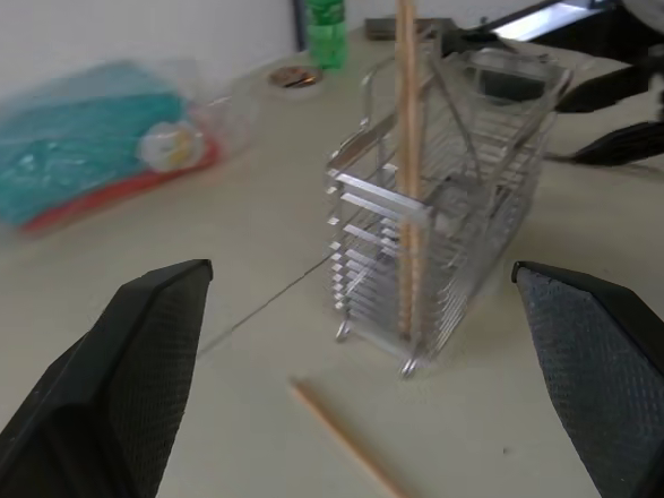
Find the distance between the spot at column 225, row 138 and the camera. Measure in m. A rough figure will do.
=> 0.54 metres
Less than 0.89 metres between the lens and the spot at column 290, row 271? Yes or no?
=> yes
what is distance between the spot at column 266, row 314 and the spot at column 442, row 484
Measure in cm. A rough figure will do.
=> 18 centimetres
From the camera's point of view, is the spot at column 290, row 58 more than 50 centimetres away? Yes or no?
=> yes
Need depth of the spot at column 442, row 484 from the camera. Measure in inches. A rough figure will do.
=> 10 inches
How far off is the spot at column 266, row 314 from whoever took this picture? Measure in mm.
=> 362 millimetres
